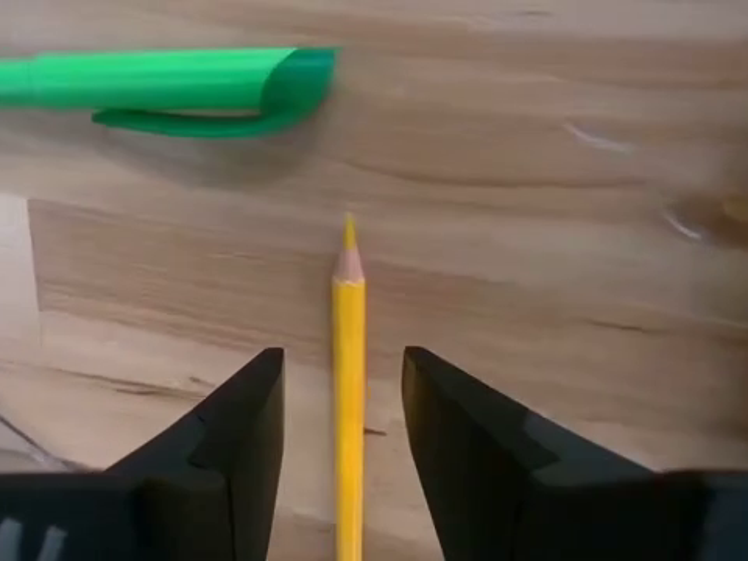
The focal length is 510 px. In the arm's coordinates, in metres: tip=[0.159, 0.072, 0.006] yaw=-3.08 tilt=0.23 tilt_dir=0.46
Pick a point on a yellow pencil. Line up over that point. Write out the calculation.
Yellow pencil: pixel (348, 391)
Where the gripper would land: (360, 323)
Gap right in the picture ≈ -0.001 m
Gap up in the picture ≈ -0.021 m
Picture right, in the arm's axes = (cos(yaw), sin(yaw)) = (cos(-3.08), sin(-3.08)) = (-0.998, -0.062)
Picture up, in the arm's axes = (-sin(yaw), cos(yaw)) = (0.062, -0.998)
Move = gap right × picture right + gap up × picture up = -0.001 × (-0.998, -0.062) + (-0.021) × (0.062, -0.998) = (0.000, 0.021) m
Goal = tip + move = (0.159, 0.072) + (0.000, 0.021) = (0.159, 0.093) m
Length of the move = √(0.000² + 0.021²) = 0.021 m
Lined up to begin with (within 0.02 m)? 0.021 ≥ 0.02, so no
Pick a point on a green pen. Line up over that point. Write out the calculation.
Green pen: pixel (77, 81)
Where the gripper would land: (360, 323)
Gap right in the picture ≈ -0.062 m
Gap up in the picture ≈ 0.056 m
Picture right, in the arm's axes = (cos(yaw), sin(yaw)) = (cos(-3.08), sin(-3.08)) = (-0.998, -0.062)
Picture up, in the arm's axes = (-sin(yaw), cos(yaw)) = (0.062, -0.998)
Move = gap right × picture right + gap up × picture up = -0.062 × (-0.998, -0.062) + 0.056 × (0.062, -0.998) = (0.065, -0.052) m
Goal = tip + move = (0.159, 0.072) + (0.065, -0.052) = (0.224, 0.020) m
Length of the move = √(0.065² + (-0.052)²) = 0.083 m
Lined up to begin with (within 0.02 m)? 0.083 ≥ 0.02, so no
